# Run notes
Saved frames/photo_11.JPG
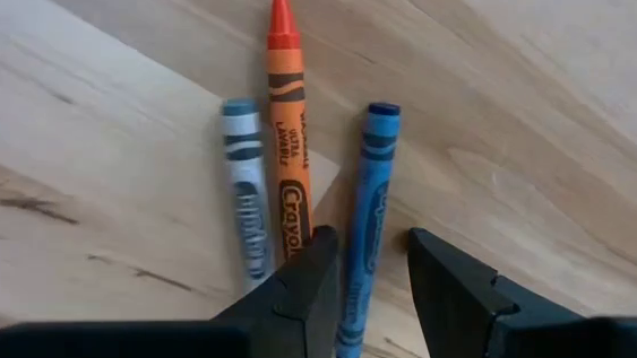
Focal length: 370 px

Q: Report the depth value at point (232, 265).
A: 111 mm.
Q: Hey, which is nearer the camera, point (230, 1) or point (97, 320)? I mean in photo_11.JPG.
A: Point (230, 1).
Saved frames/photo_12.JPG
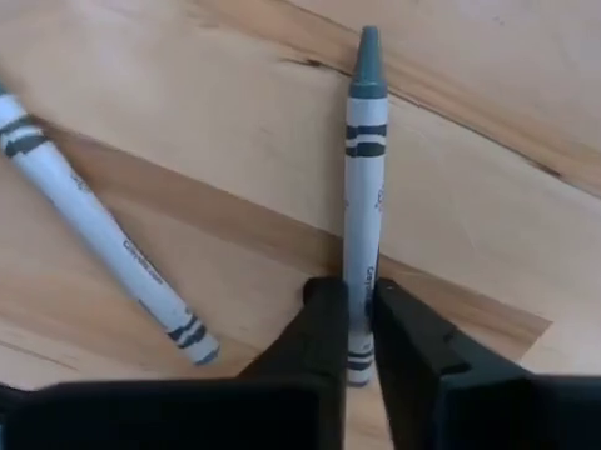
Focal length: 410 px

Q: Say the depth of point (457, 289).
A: 96 mm.
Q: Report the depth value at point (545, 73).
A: 73 mm.
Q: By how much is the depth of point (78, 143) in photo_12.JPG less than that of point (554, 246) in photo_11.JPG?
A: 24 mm.
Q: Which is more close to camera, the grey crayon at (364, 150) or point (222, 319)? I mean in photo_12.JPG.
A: The grey crayon at (364, 150).
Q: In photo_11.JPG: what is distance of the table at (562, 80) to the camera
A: 93 mm.
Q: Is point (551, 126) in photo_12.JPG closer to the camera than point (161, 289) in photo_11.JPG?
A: Yes.
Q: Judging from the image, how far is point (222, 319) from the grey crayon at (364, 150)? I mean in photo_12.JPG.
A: 57 mm.
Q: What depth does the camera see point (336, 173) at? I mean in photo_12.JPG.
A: 85 mm.
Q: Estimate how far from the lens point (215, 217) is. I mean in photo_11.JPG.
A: 105 mm.
